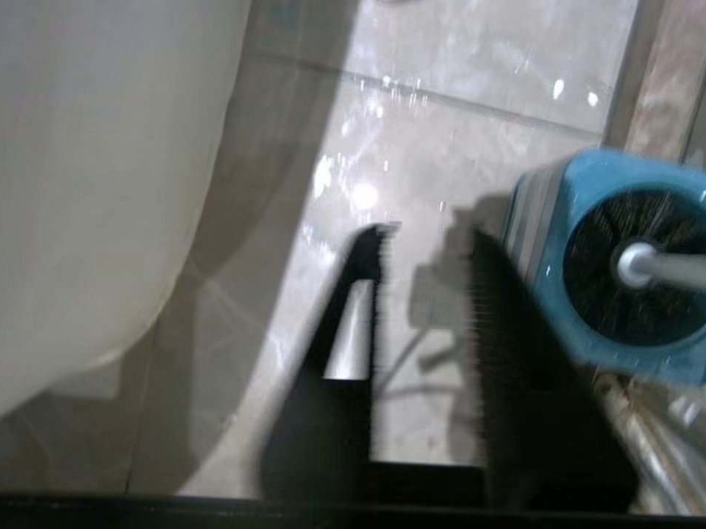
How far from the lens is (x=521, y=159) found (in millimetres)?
402

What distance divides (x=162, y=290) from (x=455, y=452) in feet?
0.993

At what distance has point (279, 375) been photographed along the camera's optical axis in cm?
43.4

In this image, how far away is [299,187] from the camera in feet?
1.391

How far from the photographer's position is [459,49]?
40.0 cm

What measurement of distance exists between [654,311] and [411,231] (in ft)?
0.705

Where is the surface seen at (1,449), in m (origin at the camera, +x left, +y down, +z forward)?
(0.327, 0.172, 0.455)

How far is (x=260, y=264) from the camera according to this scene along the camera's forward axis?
1.409ft

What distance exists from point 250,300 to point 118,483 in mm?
210

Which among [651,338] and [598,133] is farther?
[598,133]

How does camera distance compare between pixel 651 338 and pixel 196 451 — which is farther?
pixel 196 451

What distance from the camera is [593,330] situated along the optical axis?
9.17 inches

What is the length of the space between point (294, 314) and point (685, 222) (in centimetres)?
30.4

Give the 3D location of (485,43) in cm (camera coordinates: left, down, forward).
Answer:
(-11.4, -18.9, 39.7)

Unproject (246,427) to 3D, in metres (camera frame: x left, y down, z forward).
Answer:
(0.096, 0.148, 0.435)

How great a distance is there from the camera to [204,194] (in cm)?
43.6

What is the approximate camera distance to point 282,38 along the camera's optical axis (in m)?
0.416

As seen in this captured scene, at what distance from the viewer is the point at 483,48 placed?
39.8 cm

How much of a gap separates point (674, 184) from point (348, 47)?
29.0 centimetres

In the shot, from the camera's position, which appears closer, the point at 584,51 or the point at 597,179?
the point at 597,179

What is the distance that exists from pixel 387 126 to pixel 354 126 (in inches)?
1.14
